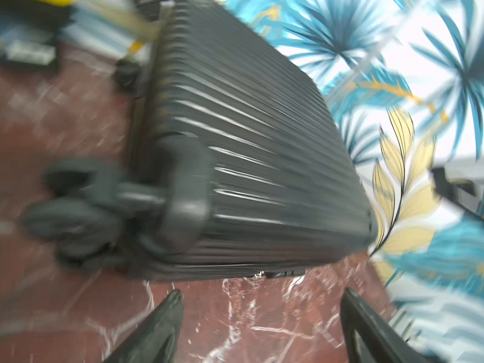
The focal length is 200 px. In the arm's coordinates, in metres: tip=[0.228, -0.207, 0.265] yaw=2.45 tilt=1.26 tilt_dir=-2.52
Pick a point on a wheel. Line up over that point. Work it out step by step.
Wheel: at (65, 221)
Where the gripper would land: (133, 338)
Error right in the image ~ -0.092 m
Error up in the image ~ 0.039 m
Image right, in the arm's axes = (cos(yaw), sin(yaw)) = (cos(2.45), sin(2.45)) = (-0.770, 0.638)
Image up, in the arm's axes = (-sin(yaw), cos(yaw)) = (-0.638, -0.770)
Move = error right * image right + error up * image up = -0.092 * (-0.770, 0.638) + 0.039 * (-0.638, -0.770) = (0.046, -0.089) m
Goal = tip + move = (0.228, -0.207) + (0.046, -0.089) = (0.274, -0.296) m
Length of the move = sqrt(0.046**2 + (-0.089)**2) = 0.100 m
Lined up to begin with (within 0.02 m)? 0.100 >= 0.02, so no
